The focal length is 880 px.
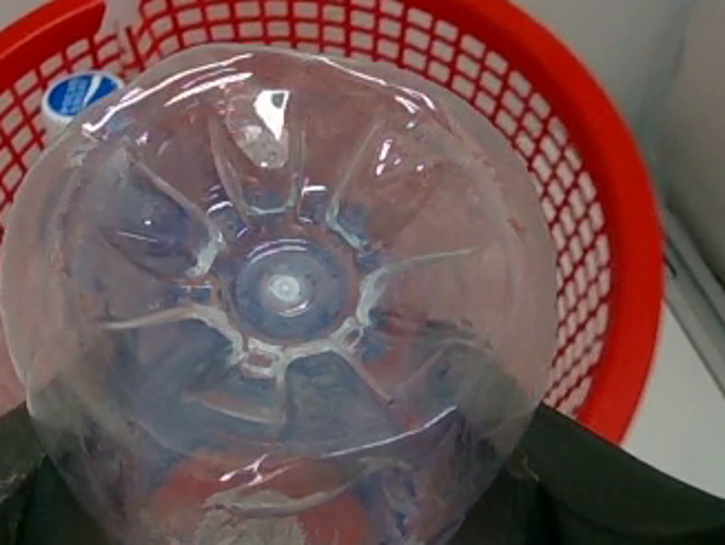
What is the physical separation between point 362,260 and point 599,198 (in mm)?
183

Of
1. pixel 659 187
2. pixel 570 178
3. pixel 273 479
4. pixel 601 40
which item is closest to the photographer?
pixel 273 479

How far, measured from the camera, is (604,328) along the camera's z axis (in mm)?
251

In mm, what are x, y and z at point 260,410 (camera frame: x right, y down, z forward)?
(-11, 15, 95)

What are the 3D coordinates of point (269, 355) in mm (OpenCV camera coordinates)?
(-11, 9, 98)

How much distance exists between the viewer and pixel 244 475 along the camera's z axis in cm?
9.1

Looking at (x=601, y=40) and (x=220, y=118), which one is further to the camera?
(x=601, y=40)

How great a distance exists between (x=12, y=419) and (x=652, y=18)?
0.450 m

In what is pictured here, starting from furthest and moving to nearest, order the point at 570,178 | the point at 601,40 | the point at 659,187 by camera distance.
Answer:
the point at 659,187, the point at 601,40, the point at 570,178

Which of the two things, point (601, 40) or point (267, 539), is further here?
point (601, 40)

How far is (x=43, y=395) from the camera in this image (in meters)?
0.096

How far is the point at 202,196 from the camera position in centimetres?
10.5

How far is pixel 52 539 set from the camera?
0.280 ft

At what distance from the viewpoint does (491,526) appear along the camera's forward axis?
9.6cm

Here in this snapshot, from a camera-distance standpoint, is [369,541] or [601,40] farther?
[601,40]

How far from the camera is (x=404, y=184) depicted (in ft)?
0.350

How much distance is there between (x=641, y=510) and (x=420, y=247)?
0.042 meters

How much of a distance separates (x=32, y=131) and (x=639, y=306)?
0.216 meters

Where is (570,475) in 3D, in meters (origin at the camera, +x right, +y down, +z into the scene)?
(0.020, 0.019, 0.086)

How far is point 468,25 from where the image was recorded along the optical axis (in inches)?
11.88

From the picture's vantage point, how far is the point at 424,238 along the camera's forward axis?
0.348 ft

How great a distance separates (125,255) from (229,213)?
13 mm
